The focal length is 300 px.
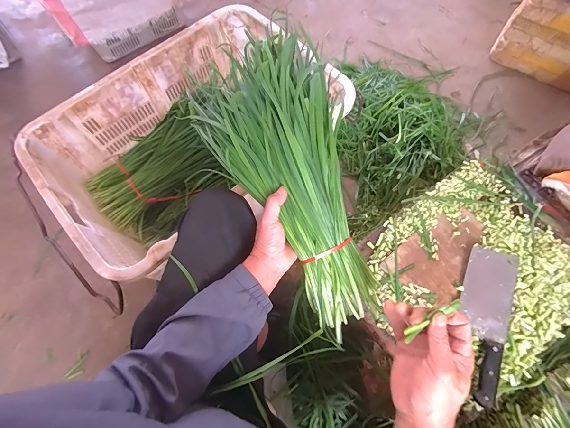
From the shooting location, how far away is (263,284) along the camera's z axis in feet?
1.501

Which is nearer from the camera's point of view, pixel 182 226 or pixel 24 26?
pixel 182 226

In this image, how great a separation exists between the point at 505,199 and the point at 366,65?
2.576 feet

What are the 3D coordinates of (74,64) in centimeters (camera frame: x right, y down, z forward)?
(-87.5, -62.1, 123.1)

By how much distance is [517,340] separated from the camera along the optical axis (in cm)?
54.3

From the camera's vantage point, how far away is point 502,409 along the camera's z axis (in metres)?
0.737

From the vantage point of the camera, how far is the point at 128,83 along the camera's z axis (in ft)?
2.478

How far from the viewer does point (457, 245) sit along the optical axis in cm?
64.4

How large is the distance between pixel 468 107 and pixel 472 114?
0.033 m

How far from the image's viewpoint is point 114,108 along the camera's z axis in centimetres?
76.8

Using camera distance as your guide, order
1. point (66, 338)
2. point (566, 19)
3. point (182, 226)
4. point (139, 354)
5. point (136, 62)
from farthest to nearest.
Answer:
point (566, 19) → point (66, 338) → point (136, 62) → point (182, 226) → point (139, 354)

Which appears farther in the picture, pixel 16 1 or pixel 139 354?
pixel 16 1

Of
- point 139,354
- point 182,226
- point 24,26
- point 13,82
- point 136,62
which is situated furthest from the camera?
point 24,26

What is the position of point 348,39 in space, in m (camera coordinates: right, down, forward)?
(0.281, -0.775, 1.318)

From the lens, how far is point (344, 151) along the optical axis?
1.056 m

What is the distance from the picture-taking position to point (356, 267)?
0.479 metres

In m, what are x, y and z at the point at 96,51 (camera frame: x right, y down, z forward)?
(-0.752, -0.648, 1.182)

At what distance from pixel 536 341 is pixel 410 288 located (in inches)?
9.10

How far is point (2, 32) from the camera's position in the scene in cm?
116.0

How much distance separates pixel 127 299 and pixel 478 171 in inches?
39.64

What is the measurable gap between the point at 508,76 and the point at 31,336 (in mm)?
1896

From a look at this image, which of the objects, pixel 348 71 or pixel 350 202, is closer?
pixel 350 202

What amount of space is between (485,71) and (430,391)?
1361mm
